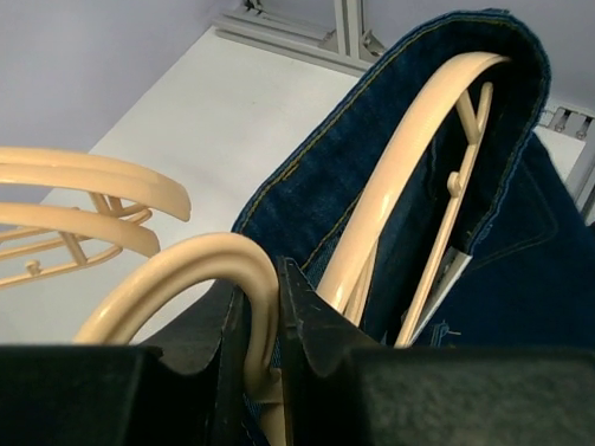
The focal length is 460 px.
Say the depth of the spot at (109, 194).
31 cm
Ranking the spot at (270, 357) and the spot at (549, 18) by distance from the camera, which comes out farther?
The spot at (549, 18)
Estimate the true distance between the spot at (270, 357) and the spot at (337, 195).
10 cm
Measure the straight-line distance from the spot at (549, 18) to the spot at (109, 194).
63 cm
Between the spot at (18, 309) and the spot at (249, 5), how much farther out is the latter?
28 cm
